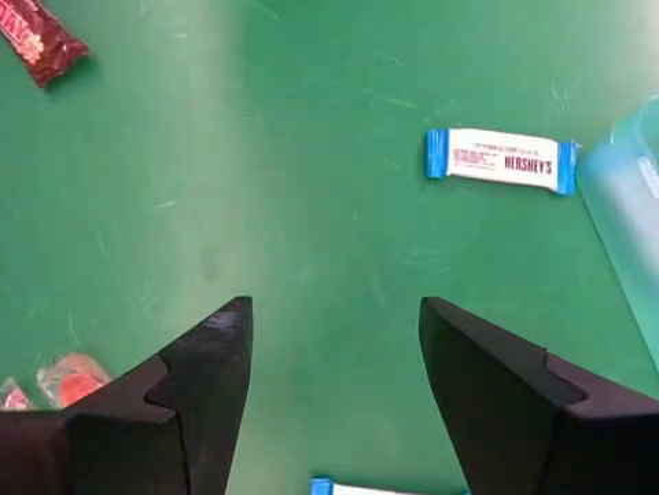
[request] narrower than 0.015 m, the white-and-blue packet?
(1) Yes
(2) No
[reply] 2
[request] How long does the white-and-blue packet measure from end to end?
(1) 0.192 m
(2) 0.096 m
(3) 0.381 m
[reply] 2
